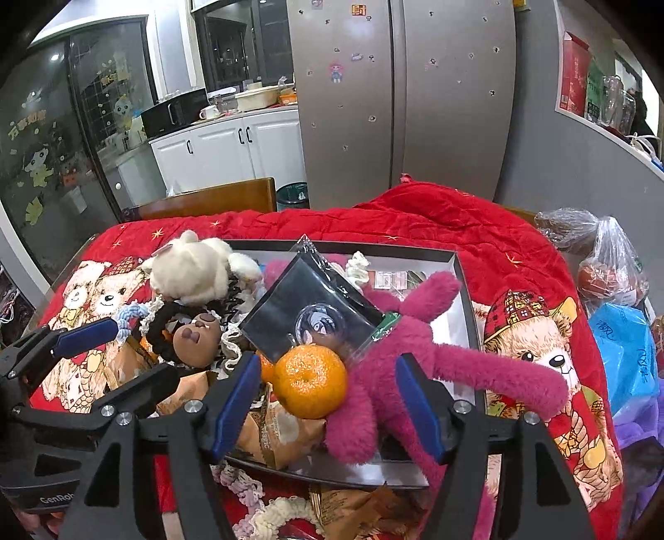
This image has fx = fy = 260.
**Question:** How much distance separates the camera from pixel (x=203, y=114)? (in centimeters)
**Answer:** Pixel (x=203, y=114) sits about 132.2 centimeters away.

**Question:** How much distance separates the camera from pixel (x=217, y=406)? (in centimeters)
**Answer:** Roughly 7.6 centimeters from the viewpoint.

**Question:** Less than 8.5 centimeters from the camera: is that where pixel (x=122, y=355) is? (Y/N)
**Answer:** N

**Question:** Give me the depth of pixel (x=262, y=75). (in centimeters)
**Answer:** About 135.0 centimeters from the camera.

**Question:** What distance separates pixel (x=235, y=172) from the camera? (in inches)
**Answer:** Close to 60.6 inches.

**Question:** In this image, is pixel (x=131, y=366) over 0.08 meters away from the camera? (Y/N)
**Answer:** Y

